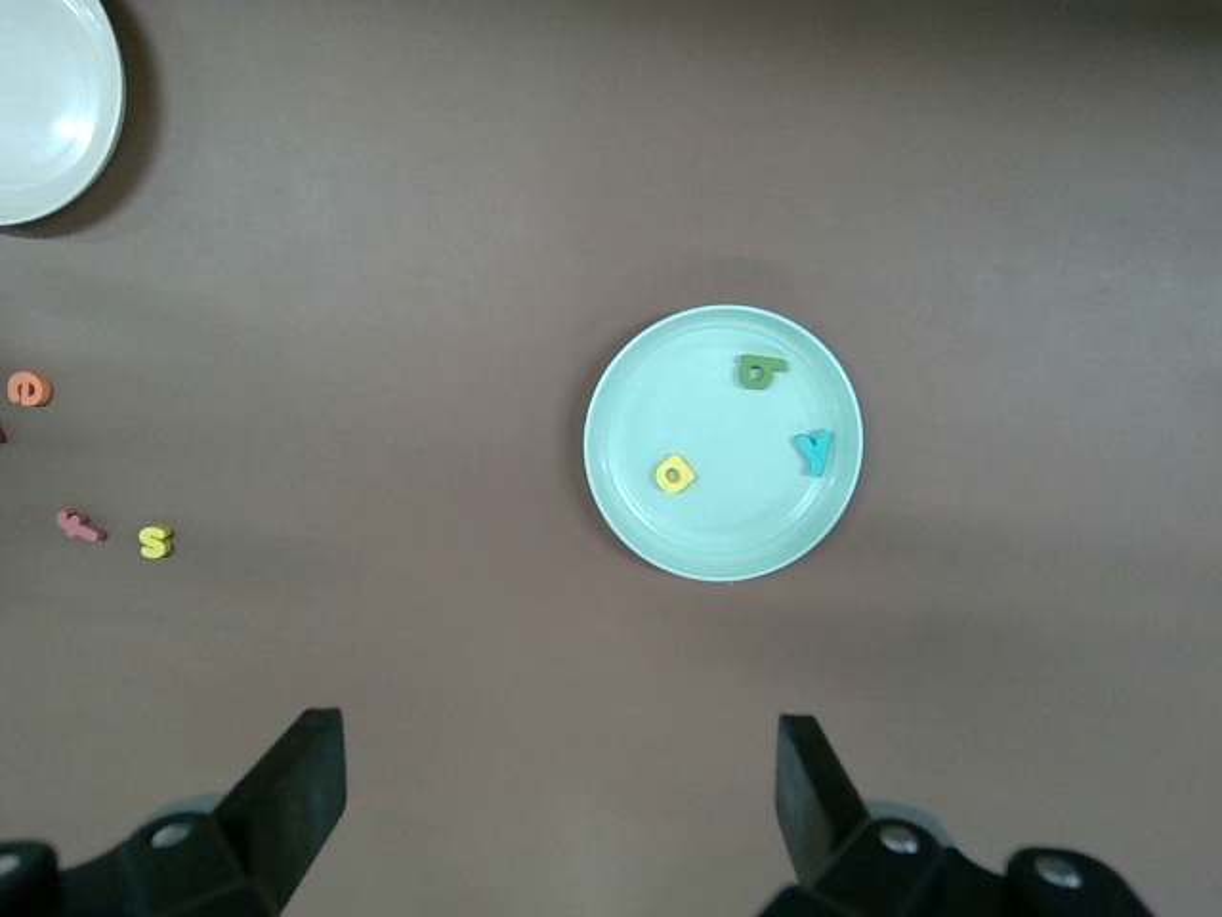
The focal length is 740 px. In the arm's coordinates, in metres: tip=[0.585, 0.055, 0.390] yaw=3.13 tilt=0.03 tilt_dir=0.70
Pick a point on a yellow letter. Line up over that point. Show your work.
Yellow letter: at (678, 474)
Spot straight below the gripper: (606, 474)
Offset right in the image ≈ 0.053 m
Offset up in the image ≈ -0.001 m
Image right, in the arm's axes = (cos(yaw), sin(yaw)) = (cos(3.13), sin(3.13)) = (-1.000, 0.012)
Image up, in the arm's axes = (-sin(yaw), cos(yaw)) = (-0.012, -1.000)
Move = offset right × image right + offset up × image up = 0.053 × (-1.000, 0.012) + (-0.001) × (-0.012, -1.000) = (-0.053, 0.002) m
New position = tip + move = (0.585, 0.055) + (-0.053, 0.002) = (0.532, 0.057) m
Distance to move = √((-0.053)² + 0.002²) = 0.053 m
Lined up before moving (within 0.02 m)? 0.053 ≥ 0.02, so no
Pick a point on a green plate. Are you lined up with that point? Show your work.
Green plate: at (650, 528)
Spot straight below the gripper: (606, 474)
Offset right in the image ≈ 0.032 m
Offset up in the image ≈ -0.042 m
Image right, in the arm's axes = (cos(yaw), sin(yaw)) = (cos(3.13), sin(3.13)) = (-1.000, 0.012)
Image up, in the arm's axes = (-sin(yaw), cos(yaw)) = (-0.012, -1.000)
Move = offset right × image right + offset up × image up = 0.032 × (-1.000, 0.012) + (-0.042) × (-0.012, -1.000) = (-0.031, 0.042) m
New position = tip + move = (0.585, 0.055) + (-0.031, 0.042) = (0.554, 0.097) m
Distance to move = √((-0.031)² + 0.042²) = 0.052 m
Lined up (within 0.02 m)? 0.052 ≥ 0.02, so no
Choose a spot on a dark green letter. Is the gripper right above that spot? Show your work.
Dark green letter: at (758, 373)
Spot straight below the gripper: (606, 474)
Offset right in the image ≈ 0.111 m
Offset up in the image ≈ 0.072 m
Image right, in the arm's axes = (cos(yaw), sin(yaw)) = (cos(3.13), sin(3.13)) = (-1.000, 0.012)
Image up, in the arm's axes = (-sin(yaw), cos(yaw)) = (-0.012, -1.000)
Move = offset right × image right + offset up × image up = 0.111 × (-1.000, 0.012) + 0.072 × (-0.012, -1.000) = (-0.112, -0.071) m
New position = tip + move = (0.585, 0.055) + (-0.112, -0.071) = (0.473, -0.016) m
Distance to move = √((-0.112)² + (-0.071)²) = 0.133 m
Lined up (within 0.02 m)? 0.133 ≥ 0.02, so no
